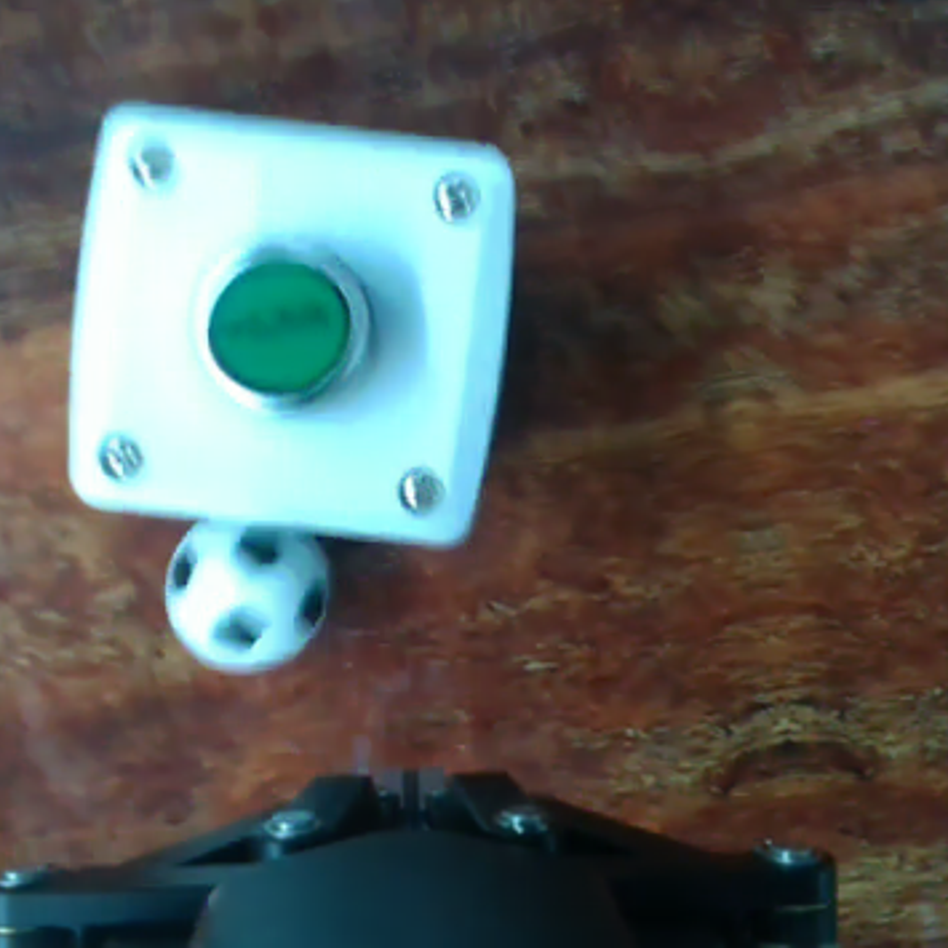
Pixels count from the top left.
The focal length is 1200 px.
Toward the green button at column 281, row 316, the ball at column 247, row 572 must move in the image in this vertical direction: up.
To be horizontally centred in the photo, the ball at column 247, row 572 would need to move right.
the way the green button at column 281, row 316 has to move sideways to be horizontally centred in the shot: right.
